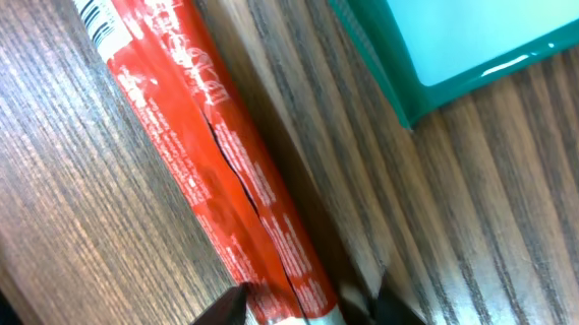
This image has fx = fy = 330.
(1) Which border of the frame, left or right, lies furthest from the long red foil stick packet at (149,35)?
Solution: Right
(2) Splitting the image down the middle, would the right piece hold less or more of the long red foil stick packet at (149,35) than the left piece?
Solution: Less
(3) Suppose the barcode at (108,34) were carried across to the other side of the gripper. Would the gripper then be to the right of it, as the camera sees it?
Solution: No
